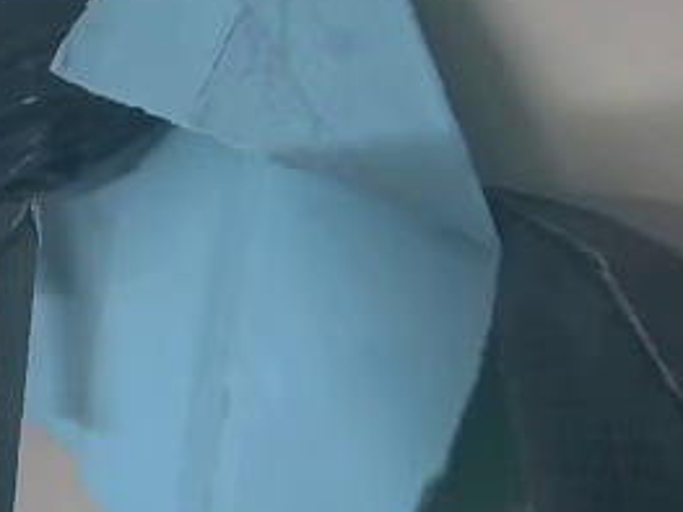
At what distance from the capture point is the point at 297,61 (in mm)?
120

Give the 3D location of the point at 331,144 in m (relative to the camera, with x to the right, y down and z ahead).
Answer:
(-0.001, -0.012, 0.113)

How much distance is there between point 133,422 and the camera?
0.179 meters

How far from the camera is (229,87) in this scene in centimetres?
12.9

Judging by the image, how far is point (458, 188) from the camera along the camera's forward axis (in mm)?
101

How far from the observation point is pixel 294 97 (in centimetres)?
11.9

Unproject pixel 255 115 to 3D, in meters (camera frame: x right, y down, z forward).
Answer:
(-0.011, -0.017, 0.124)

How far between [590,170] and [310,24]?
0.127 ft

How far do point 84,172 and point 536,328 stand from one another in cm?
11.3

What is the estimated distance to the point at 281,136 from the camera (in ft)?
0.392

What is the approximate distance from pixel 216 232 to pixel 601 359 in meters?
0.083

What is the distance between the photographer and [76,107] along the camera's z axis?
0.157m

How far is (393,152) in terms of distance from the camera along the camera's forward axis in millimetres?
107

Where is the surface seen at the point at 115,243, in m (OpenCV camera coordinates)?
(-0.042, -0.002, 0.185)

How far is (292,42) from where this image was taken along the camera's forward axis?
0.399 feet
